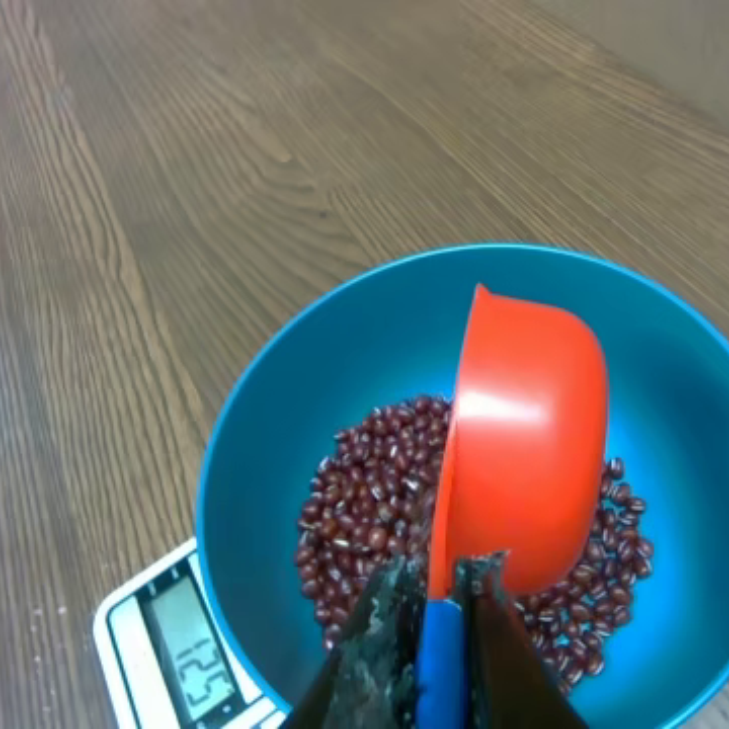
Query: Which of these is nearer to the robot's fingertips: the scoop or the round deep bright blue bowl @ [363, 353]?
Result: The scoop
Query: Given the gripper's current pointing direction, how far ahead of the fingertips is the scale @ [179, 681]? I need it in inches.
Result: 3.9 inches
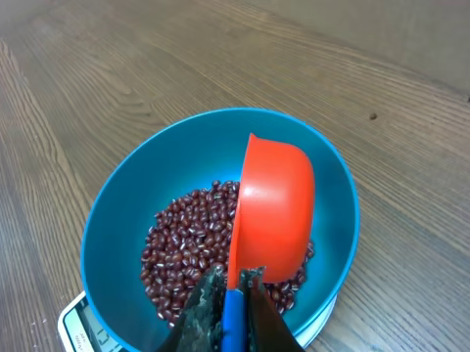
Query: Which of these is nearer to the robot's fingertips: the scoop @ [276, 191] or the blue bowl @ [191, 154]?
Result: The scoop
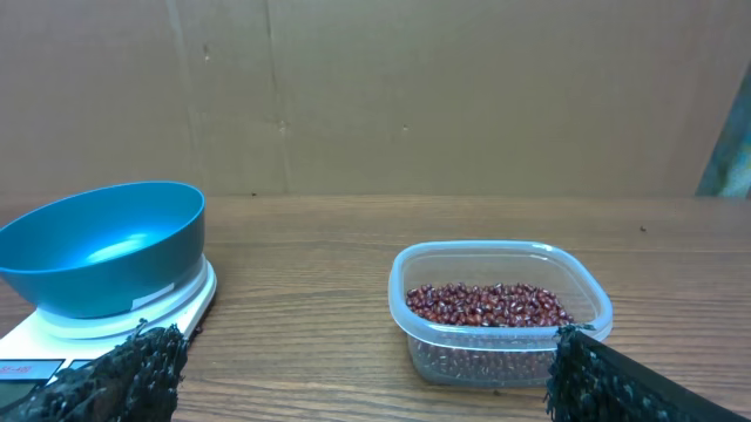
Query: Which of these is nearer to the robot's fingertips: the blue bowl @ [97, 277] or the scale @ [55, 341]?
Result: The blue bowl
